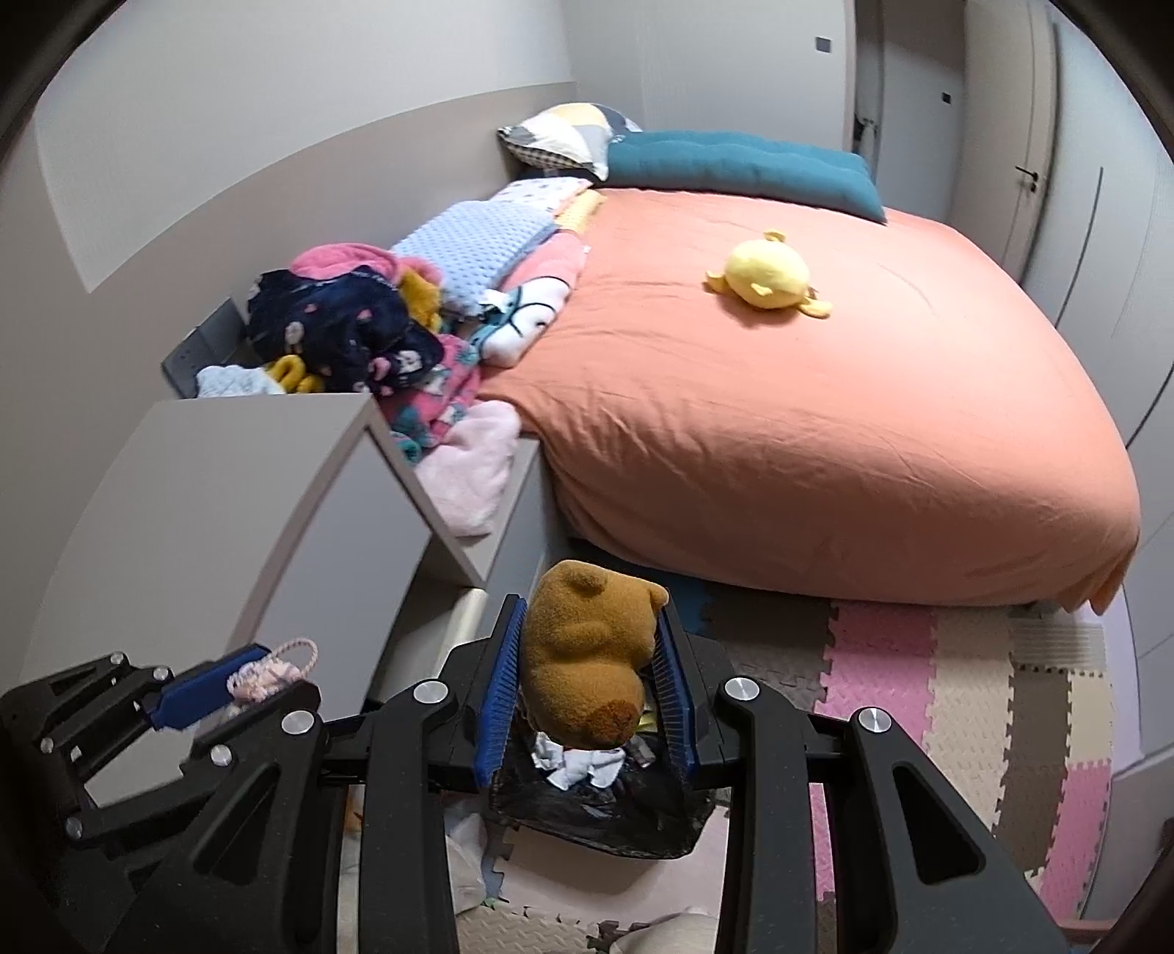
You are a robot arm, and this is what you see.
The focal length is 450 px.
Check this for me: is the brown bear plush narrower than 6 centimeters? Yes
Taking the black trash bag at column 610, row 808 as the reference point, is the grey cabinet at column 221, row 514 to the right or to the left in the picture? left
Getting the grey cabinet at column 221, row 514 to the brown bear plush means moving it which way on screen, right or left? right
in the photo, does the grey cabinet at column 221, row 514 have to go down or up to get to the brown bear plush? down
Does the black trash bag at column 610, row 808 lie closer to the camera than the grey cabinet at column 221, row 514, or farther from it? farther
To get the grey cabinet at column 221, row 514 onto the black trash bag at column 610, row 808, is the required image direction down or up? down
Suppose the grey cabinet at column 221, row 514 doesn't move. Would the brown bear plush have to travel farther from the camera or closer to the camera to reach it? farther
